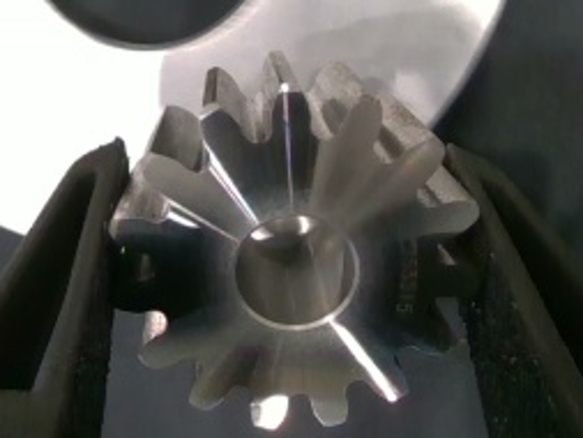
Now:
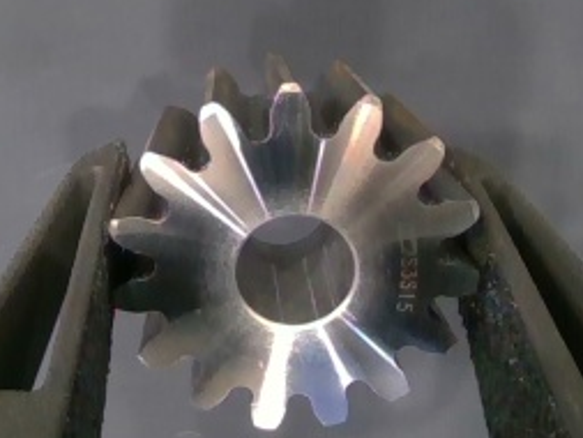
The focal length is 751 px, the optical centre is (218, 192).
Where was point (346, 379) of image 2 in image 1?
moved
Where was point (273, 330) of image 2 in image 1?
moved
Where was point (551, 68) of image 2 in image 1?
out of view
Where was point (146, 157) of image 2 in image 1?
moved
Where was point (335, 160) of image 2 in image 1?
moved
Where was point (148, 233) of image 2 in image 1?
moved
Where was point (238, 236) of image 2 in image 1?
moved
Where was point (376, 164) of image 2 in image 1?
moved
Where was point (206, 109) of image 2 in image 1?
moved
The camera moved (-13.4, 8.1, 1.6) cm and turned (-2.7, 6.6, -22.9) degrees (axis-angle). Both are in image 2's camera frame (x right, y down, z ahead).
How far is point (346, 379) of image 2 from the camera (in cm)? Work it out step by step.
Same point in image 1: it moved, so can't triangulate
Estimated depth ≈ 10.5 cm
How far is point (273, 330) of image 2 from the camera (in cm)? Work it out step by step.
Same point in image 1: it moved, so can't triangulate
Estimated depth ≈ 10.2 cm
